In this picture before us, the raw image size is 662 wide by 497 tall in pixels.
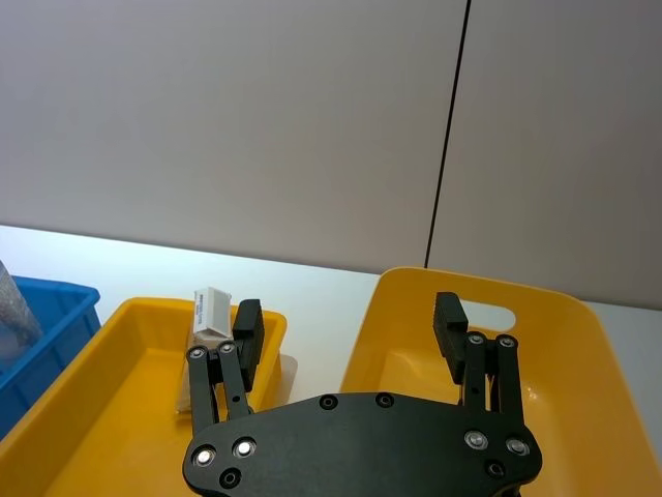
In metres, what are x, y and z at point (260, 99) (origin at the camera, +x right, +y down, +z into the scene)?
(-0.088, -0.180, 0.493)

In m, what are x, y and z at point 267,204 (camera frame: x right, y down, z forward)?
(-0.092, -0.062, 0.577)

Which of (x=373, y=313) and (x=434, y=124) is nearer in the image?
(x=373, y=313)

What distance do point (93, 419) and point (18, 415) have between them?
6.1 centimetres

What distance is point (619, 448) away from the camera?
300 millimetres

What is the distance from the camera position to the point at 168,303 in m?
0.43

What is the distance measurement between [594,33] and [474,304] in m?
0.34

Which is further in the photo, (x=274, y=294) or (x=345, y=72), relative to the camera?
(x=274, y=294)

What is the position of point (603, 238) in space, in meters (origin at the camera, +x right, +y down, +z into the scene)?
(0.348, -0.012, 0.518)

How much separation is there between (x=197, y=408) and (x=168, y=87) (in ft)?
1.55

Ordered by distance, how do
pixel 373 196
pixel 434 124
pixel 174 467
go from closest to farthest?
pixel 174 467, pixel 434 124, pixel 373 196

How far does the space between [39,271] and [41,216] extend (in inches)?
5.09

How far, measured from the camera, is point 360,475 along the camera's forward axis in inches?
3.87

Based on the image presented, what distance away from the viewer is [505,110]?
452mm

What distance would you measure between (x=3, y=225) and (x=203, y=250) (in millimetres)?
355

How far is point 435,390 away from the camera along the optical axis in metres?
0.44

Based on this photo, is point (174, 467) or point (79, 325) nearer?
point (174, 467)

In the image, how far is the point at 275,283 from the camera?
0.58 metres

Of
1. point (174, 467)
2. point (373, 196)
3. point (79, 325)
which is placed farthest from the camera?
point (373, 196)

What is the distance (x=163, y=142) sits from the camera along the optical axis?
1.795 ft

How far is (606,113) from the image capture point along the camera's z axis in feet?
1.41

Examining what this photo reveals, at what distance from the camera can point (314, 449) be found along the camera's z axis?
0.348ft

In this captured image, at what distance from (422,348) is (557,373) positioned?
13.8 cm
